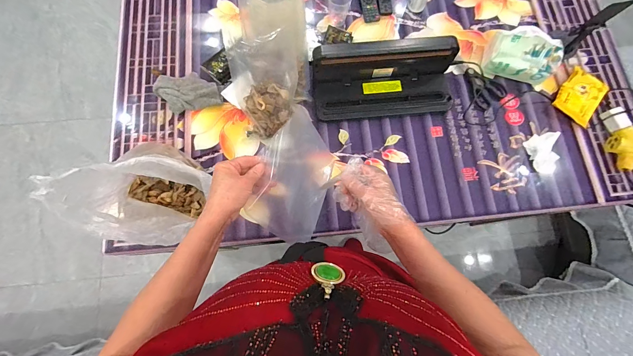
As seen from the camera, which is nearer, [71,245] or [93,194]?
[93,194]

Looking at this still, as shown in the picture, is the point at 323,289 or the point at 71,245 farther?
the point at 71,245

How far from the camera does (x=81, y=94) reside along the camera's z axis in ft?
5.136

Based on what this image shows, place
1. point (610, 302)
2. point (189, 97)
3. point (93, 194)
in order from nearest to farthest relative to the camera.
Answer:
point (93, 194)
point (189, 97)
point (610, 302)

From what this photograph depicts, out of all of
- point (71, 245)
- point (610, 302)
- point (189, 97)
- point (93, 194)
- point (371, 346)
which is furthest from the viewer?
point (71, 245)

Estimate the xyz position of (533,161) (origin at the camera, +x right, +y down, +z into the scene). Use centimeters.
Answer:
(52.7, -4.0, 69.4)

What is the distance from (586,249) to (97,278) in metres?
2.035

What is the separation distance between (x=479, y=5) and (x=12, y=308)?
2.115 meters

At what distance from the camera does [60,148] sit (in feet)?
4.685

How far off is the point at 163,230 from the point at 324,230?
34.6 centimetres

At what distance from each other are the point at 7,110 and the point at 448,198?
2.107 m

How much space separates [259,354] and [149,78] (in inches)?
30.72

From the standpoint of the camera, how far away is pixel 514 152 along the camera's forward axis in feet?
2.350

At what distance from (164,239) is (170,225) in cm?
3.2

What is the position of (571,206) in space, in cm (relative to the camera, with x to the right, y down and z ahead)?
(61.3, 6.8, 68.9)

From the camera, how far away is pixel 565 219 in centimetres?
118.1

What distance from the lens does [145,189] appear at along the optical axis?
66.0 centimetres

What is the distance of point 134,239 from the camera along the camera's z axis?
17.64 inches

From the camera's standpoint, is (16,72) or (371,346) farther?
(16,72)

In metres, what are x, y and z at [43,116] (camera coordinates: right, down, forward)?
(-1.441, -0.322, 1.510)

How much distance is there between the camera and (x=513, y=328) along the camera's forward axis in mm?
353

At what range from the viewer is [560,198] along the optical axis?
0.685 meters

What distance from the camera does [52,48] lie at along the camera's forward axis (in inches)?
60.57
